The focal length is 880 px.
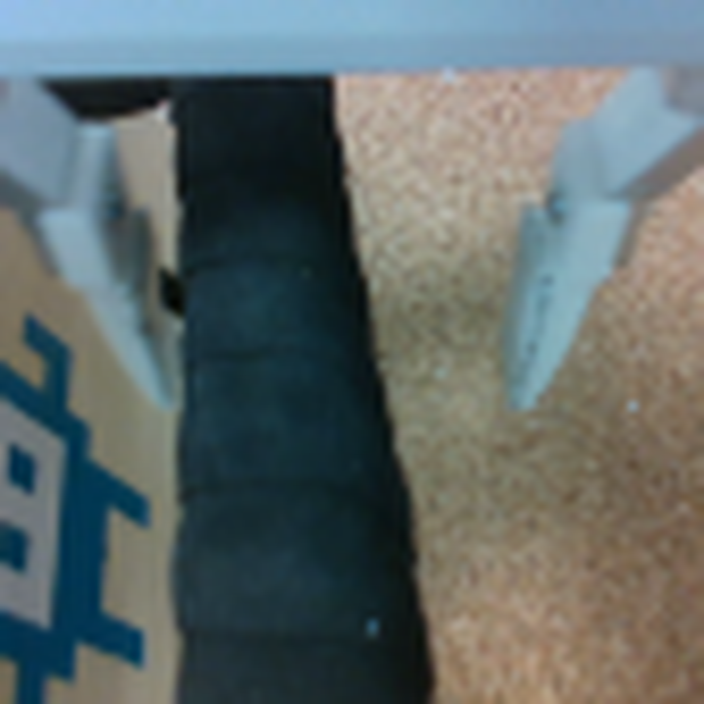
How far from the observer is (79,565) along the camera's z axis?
17.6 cm

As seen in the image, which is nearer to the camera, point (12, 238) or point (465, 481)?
point (12, 238)

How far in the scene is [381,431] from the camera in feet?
0.371

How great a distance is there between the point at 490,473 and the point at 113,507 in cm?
12.4

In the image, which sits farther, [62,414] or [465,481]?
[465,481]

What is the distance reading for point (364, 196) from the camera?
0.345 m

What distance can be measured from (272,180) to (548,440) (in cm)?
16.6

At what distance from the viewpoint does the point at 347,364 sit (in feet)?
0.380

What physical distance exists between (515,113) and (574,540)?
0.553 ft

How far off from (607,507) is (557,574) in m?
0.024

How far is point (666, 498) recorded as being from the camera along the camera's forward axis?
25.1 centimetres

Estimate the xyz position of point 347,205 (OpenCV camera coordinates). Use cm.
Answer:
(-0.2, -2.3, 13.9)

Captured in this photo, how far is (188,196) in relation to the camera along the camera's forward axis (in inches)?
5.30

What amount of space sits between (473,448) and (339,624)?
189mm

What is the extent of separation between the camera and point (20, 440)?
16.9 centimetres

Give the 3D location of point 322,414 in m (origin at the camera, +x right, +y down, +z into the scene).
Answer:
(-0.005, 0.008, 0.109)

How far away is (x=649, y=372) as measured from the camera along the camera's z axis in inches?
10.67

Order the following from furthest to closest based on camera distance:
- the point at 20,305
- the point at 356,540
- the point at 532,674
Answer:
the point at 532,674 → the point at 20,305 → the point at 356,540

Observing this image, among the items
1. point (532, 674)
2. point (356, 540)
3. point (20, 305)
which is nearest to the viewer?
point (356, 540)

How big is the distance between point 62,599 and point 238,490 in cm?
8.2

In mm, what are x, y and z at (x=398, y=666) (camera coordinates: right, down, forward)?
(4, 33, 94)

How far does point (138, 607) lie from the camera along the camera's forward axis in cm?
19.2

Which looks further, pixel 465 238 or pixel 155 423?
pixel 465 238
